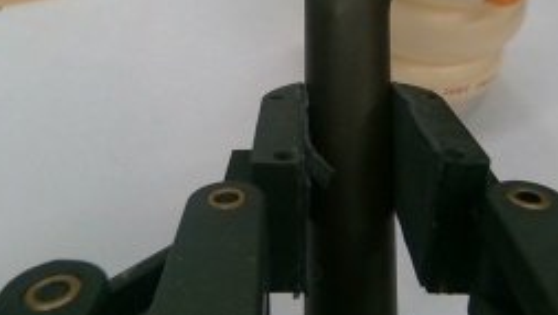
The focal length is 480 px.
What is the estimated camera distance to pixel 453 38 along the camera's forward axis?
218 millimetres

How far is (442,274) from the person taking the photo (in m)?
0.077

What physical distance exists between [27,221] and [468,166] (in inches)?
7.65

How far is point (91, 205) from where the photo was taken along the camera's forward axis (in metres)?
0.214

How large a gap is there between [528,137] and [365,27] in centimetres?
20.4

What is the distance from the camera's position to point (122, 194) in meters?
0.218

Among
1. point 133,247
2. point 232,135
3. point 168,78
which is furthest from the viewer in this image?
point 168,78

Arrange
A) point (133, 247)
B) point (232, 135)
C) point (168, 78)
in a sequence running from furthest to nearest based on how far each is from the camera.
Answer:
point (168, 78) > point (232, 135) > point (133, 247)

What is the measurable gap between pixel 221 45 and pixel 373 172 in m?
0.223

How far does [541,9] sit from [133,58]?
0.288 m

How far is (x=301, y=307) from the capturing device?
0.189 metres

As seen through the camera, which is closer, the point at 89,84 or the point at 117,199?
the point at 117,199

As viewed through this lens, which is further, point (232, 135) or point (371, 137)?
point (232, 135)

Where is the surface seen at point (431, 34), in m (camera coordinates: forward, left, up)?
(0.218, -0.071, 0.058)

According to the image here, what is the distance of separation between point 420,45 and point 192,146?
12.1 cm

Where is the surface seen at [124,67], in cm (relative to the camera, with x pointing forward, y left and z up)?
(27.4, 8.8, 5.2)

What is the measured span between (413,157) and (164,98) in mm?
202

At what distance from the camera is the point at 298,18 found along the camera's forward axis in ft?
1.029

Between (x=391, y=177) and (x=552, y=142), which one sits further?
(x=552, y=142)

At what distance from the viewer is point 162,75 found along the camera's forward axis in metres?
0.271

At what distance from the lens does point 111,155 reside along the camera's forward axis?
0.763 feet

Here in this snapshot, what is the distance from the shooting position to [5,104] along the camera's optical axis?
0.250m

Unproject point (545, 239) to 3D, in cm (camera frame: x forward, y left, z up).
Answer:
(6.0, -3.4, -1.0)
